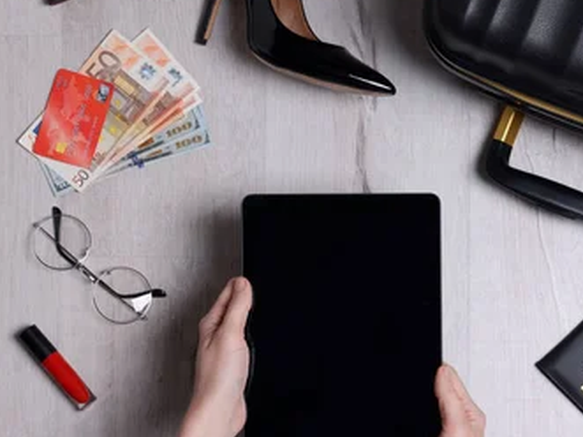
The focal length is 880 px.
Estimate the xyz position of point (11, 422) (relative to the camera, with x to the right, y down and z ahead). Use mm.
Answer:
(-335, 244, 1063)

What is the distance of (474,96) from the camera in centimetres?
105

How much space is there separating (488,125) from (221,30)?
0.34m

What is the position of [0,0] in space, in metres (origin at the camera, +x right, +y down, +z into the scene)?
(-0.35, -0.26, 1.10)

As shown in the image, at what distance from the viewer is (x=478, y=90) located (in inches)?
40.2

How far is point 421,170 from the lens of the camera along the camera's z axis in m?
1.05

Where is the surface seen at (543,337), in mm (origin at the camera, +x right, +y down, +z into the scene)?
(299, 141, 1026)

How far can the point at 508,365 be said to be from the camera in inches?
40.4

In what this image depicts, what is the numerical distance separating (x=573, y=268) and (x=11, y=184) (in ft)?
2.24

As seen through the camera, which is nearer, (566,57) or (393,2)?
(566,57)

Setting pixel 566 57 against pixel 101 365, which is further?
pixel 101 365

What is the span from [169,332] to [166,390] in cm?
7

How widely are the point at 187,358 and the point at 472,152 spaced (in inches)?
16.6

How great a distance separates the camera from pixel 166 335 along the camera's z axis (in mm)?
1057

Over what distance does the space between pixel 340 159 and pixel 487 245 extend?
203 mm

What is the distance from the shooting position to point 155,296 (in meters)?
1.06

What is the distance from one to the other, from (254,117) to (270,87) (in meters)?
0.04

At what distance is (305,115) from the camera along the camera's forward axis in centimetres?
107

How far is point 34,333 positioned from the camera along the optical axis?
1053 mm

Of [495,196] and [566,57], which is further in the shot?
[495,196]

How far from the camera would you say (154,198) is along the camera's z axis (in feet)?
3.51
